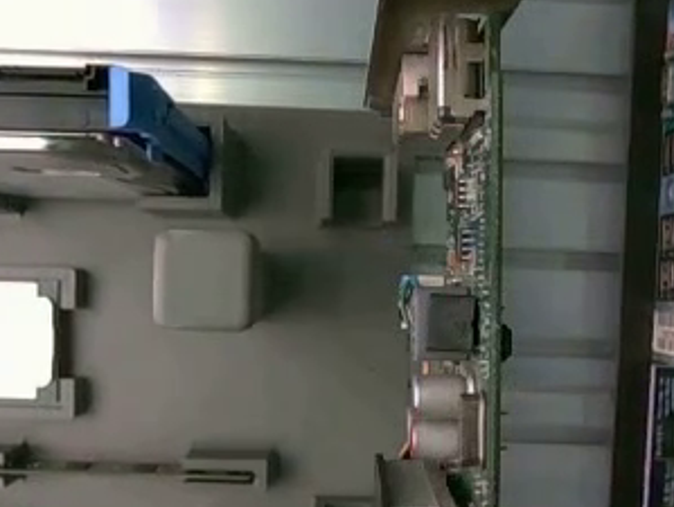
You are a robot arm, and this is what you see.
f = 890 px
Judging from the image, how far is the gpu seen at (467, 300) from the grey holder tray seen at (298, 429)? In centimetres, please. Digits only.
26
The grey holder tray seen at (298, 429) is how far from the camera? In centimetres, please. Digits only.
39
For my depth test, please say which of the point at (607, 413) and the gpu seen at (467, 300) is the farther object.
point at (607, 413)
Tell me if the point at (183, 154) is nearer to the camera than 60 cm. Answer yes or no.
Yes
